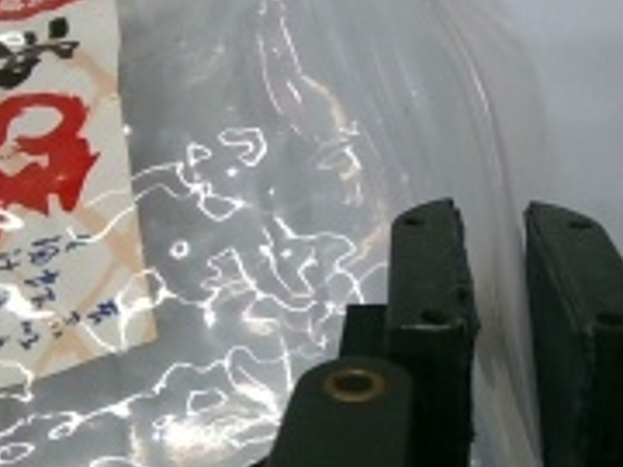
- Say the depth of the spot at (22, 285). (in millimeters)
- 128 mm
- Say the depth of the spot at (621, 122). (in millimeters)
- 135 mm
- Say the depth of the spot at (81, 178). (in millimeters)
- 136 mm
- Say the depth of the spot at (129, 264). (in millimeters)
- 126 mm
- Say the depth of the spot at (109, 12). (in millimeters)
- 156 mm
